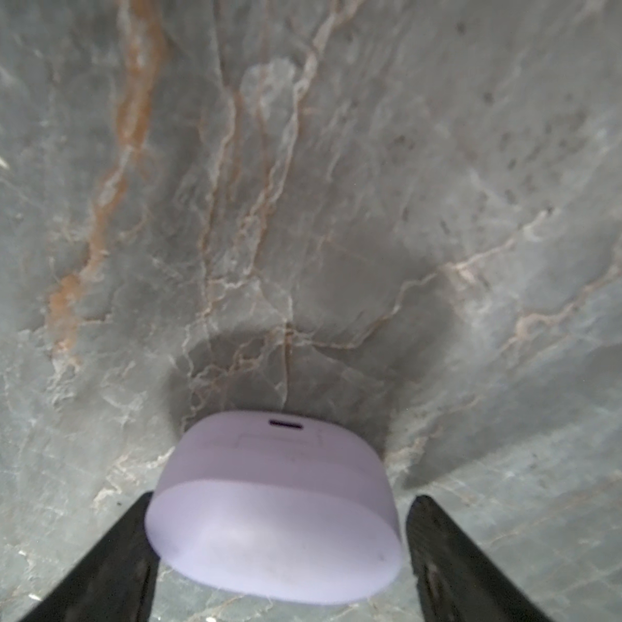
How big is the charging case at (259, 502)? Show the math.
Actual size ≈ 5.5 cm
Edge pixels: (157, 484), (398, 528)
Size in the image = sqrt((398 - 157)^2 + (528 - 484)^2) = 245 px
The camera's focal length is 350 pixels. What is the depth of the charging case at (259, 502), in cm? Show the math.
Depth = focal length * actual size / size in the image = 350 * 5.5 / 245 = 7.9 cm
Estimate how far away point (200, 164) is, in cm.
6.8
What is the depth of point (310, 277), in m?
0.076
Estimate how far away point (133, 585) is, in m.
0.077
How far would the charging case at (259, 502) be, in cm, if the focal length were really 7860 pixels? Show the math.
Depth = focal length * actual size / size in the image = 7860 * 5.5 / 245 = 176.4 cm
